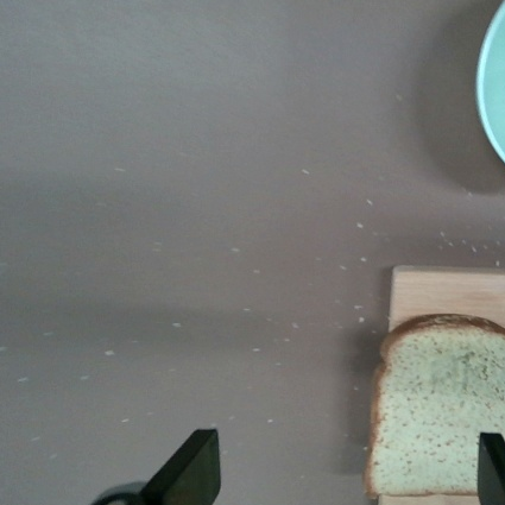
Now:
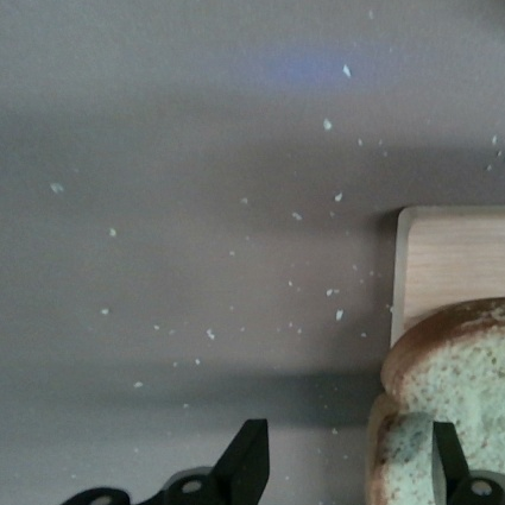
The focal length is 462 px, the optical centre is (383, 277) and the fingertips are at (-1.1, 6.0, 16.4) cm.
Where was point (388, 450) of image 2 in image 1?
[381, 388]
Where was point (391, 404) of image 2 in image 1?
[383, 363]
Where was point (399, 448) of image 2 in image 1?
[387, 388]
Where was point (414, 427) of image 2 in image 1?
[394, 376]
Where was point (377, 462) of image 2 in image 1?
[375, 396]
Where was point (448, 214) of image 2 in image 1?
[416, 269]
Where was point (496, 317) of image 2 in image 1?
[436, 321]
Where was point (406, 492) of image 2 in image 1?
[391, 416]
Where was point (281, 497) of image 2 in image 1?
[322, 428]
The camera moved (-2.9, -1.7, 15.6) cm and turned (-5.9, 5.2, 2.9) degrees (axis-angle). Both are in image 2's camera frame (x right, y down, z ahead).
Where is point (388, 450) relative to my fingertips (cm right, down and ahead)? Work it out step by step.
Same point in image 1: (381, 388)
Lens distortion: small
Without the rotation = (381, 388) rotated by (5.9, -5.2, -2.9) degrees = (344, 340)
Shift in y = 340 - 450 = -110 px
Pixels from centre = 340 - 277 = 63 px
Depth = (focal length * move down - pixels from centre * move ahead) / shift = (462 * (-1.7) - 63 * 15.6) / (-110) = (-785.4 - 982.8) / (-110) = -1768.2 / (-110) = 16.1 cm
Right of the camera = (x - centre x) * depth / focal length = (388 - 383) * 16.1 / 462 = 0.2 cm
Down from the camera = (y - centre y) * depth / focal length = (450 - 277) * 16.1 / 462 = 6.0 cm
From the fingertips = (right, down, depth) - fingertips = (0.2, 6.0, 16.1) - (-1.1, 6.0, 16.4) = (1.3, 0.0, -0.3) cm
Between the fingers? yes
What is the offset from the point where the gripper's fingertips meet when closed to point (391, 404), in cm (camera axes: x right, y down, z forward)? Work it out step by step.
Same point in image 1: (383, 363)
Lens distortion: small
Without the rotation = (383, 363) rotated by (5.9, -5.2, -2.9) degrees = (344, 316)
Shift in y = 316 - 404 = -88 px
Pixels from centre = 316 - 277 = 39 px
Depth = (focal length * move down - pixels from centre * move ahead) / shift = (462 * (-1.7) - 39 * 15.6) / (-88) = (-785.4 - 608.4) / (-88) = -1393.8 / (-88) = 15.8 cm
Right of the camera = (x - centre x) * depth / focal length = (391 - 383) * 15.8 / 462 = 0.3 cm
Down from the camera = (y - centre y) * depth / focal length = (404 - 277) * 15.8 / 462 = 4.3 cm
From the fingertips = (right, down, depth) - fingertips = (0.3, 4.3, 15.8) - (-1.1, 6.0, 16.4) = (1.4, -1.7, -0.6) cm
Between the fingers? maybe
